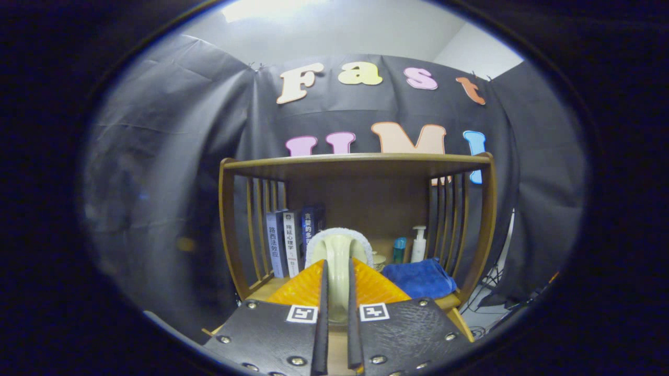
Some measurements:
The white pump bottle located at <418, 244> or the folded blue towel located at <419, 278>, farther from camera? white pump bottle
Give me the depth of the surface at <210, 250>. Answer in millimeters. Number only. 556
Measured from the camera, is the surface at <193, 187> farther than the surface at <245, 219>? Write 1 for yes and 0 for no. 0
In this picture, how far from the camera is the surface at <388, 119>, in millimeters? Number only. 662
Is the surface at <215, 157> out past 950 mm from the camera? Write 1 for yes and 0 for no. 0
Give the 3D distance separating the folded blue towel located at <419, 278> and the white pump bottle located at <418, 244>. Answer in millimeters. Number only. 159
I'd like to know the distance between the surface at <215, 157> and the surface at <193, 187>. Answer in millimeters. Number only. 187
